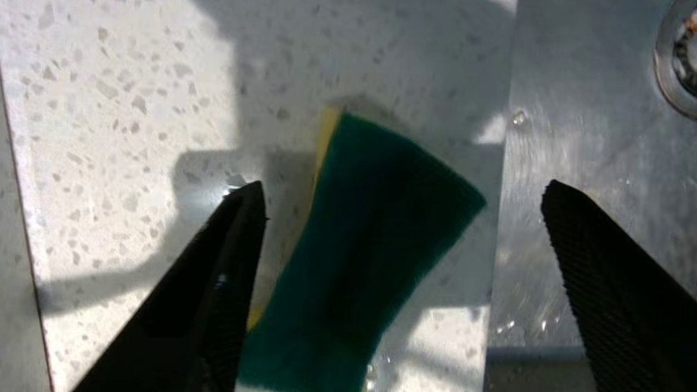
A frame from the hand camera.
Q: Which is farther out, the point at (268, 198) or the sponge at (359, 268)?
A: point at (268, 198)
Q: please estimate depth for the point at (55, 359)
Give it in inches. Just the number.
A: 6
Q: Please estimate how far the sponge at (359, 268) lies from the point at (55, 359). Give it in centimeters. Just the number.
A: 12
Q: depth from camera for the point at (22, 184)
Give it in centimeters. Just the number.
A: 15
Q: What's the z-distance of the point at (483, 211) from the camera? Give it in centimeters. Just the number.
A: 15
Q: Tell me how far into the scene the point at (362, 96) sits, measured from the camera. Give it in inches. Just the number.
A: 6
